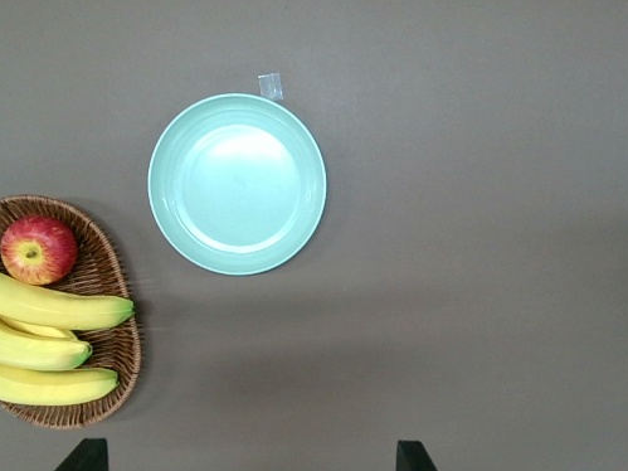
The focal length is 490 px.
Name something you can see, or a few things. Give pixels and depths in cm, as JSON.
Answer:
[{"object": "red apple", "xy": [38, 249], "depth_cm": 49.4}, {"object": "pale mint plate", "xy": [237, 183], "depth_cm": 55.3}, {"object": "brown wicker basket", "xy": [118, 338], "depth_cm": 55.6}]

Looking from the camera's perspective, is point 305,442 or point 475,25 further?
point 305,442

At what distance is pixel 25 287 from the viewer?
498mm

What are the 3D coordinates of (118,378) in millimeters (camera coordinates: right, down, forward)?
(-233, 170, 558)

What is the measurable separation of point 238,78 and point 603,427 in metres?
0.60

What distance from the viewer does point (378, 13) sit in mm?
549

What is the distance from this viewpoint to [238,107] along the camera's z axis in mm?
540

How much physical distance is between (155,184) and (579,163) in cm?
47.8

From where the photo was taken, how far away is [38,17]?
0.54 metres

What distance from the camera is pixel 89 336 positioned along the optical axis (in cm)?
56.0

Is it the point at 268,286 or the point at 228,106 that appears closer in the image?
the point at 228,106

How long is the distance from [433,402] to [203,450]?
0.960 ft

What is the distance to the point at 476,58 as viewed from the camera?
1.829 ft

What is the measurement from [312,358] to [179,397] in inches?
6.78

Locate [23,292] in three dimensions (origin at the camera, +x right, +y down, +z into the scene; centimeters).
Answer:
(-30.8, 6.0, 49.3)

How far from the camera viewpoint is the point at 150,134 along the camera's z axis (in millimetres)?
551

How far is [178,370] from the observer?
57.9 centimetres
